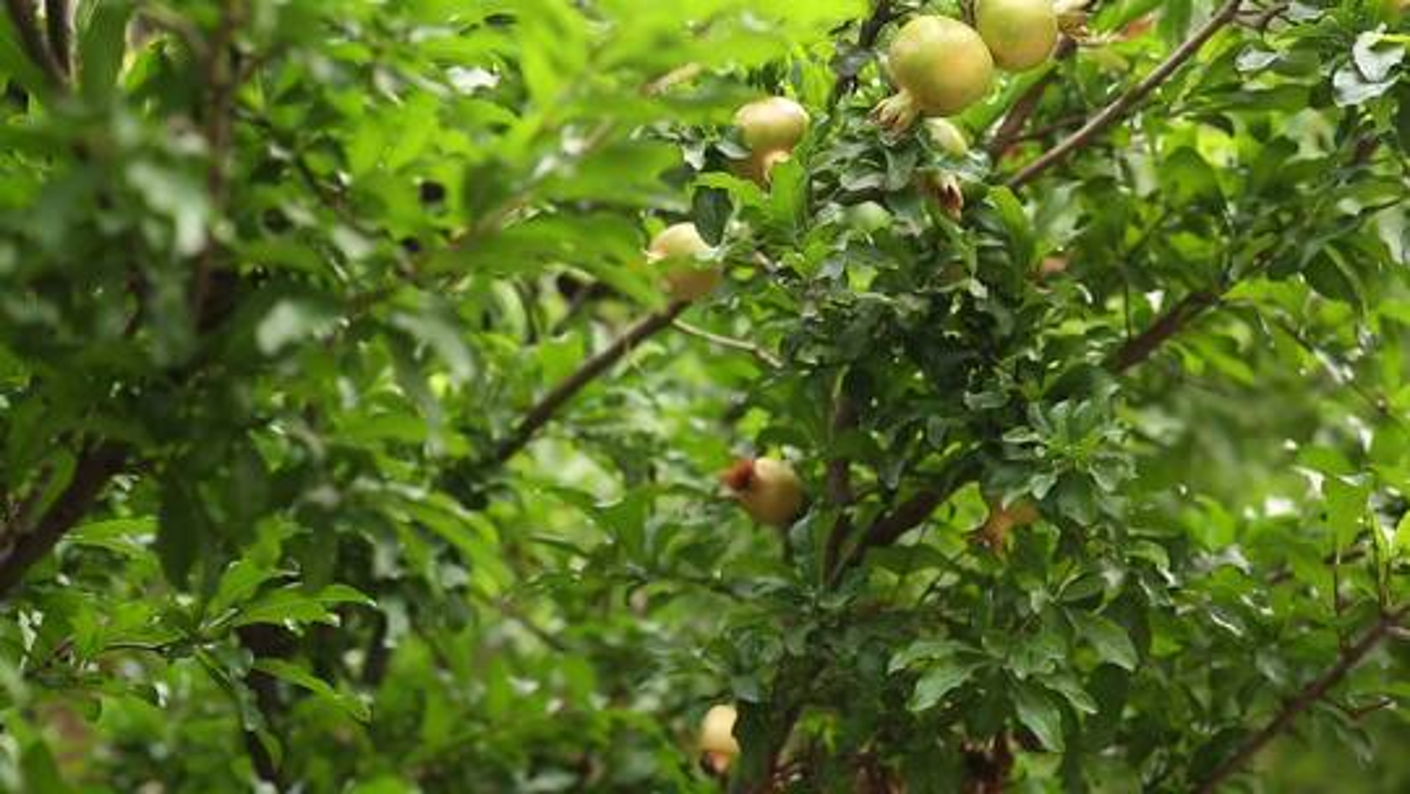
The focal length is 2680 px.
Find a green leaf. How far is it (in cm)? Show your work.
Position in the image: (314, 688)
Edge pixels: (259, 659), (369, 714)
Size in the image = √((369 - 259)² + (714 - 659)²) = 123 px
Actual size ≈ 7.1 cm
Distance from the camera = focal length × actual size / size in the image = 2680 × 7.1 / 123 = 154.7 cm
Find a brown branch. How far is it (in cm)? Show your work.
Position in the image: (583, 380)
Edge pixels: (489, 460), (688, 301)
Size in the image = √((688 - 489)² + (460 - 301)²) = 255 px
Actual size ≈ 18.3 cm
Distance from the camera = focal length × actual size / size in the image = 2680 × 18.3 / 255 = 192.3 cm
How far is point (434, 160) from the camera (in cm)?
125.8
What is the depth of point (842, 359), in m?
1.624
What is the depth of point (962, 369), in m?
1.628
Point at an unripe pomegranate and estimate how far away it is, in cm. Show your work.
Position in the image: (936, 71)
Edge pixels: (881, 124), (975, 32)
Size in the image = √((975 - 881)² + (124 - 32)²) = 132 px
Actual size ≈ 7.3 cm
Distance from the camera = focal length × actual size / size in the image = 2680 × 7.3 / 132 = 148.2 cm
